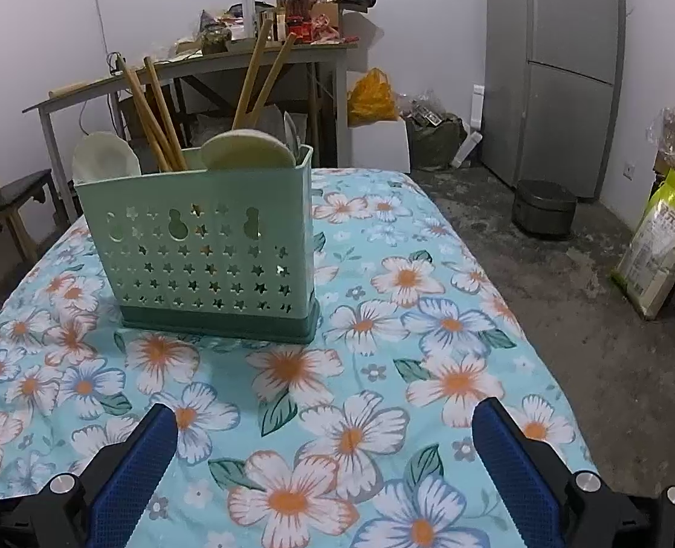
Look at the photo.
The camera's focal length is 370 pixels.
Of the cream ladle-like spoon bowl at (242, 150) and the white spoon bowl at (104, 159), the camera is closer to the cream ladle-like spoon bowl.
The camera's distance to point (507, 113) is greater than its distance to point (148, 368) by 152.3cm.
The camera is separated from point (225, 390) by 24.1cm.
